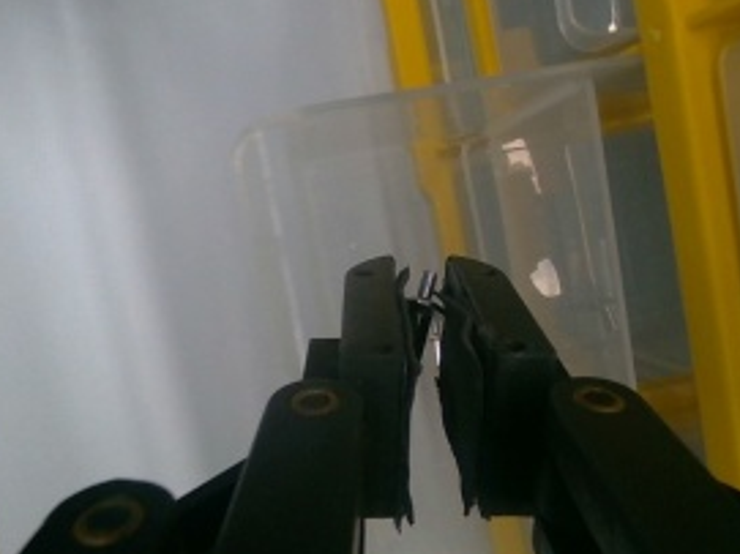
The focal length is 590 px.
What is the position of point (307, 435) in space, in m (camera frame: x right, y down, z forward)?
(-0.007, 0.018, 0.067)

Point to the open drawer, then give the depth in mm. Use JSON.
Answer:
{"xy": [337, 200], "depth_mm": 315}

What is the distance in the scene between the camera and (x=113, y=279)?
11.97 inches

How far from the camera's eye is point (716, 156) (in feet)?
0.38

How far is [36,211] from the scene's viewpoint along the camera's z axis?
29.7 cm

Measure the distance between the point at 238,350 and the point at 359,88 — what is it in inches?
6.02

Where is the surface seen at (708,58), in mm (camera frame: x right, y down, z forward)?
(65, -42, 113)

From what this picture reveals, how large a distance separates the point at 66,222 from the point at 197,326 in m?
0.08

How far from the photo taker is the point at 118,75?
0.30 meters

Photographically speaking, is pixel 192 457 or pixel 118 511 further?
pixel 192 457

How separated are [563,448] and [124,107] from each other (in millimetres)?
293

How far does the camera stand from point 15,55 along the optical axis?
0.29 m

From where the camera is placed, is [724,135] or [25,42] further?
[25,42]

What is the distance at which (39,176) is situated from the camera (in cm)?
29.5

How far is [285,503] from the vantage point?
5.7 centimetres

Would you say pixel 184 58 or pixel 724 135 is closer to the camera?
pixel 724 135

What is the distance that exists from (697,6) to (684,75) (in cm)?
1.3

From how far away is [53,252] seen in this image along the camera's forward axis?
0.982 ft
